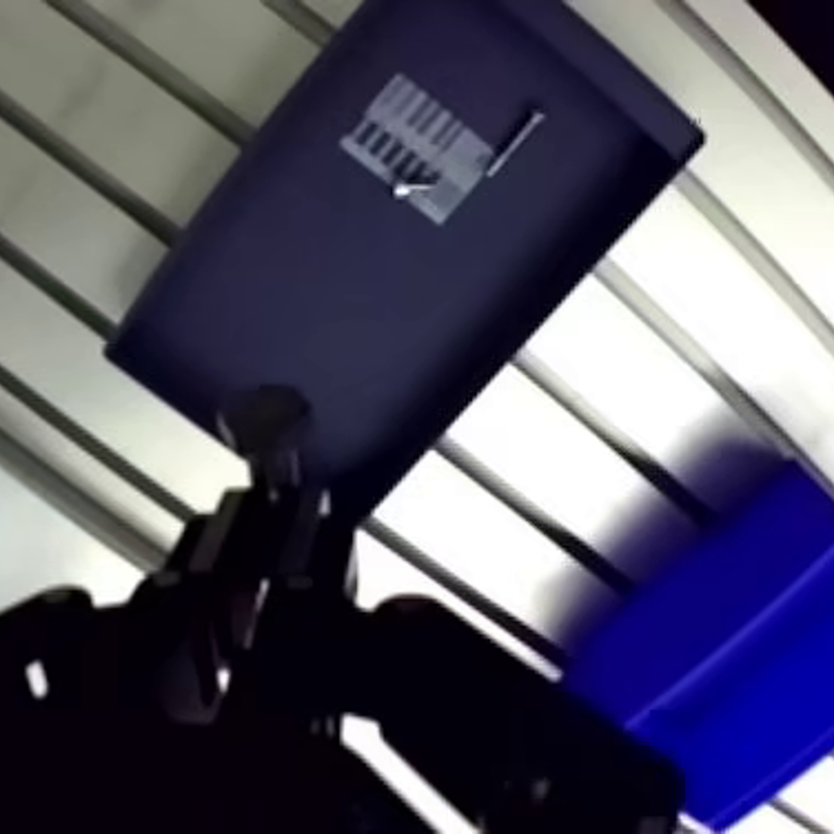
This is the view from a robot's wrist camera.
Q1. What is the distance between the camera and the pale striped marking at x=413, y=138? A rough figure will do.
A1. About 31 centimeters.

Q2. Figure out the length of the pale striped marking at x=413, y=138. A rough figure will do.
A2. About 5 centimeters.

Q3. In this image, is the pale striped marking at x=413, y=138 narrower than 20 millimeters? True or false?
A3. False.

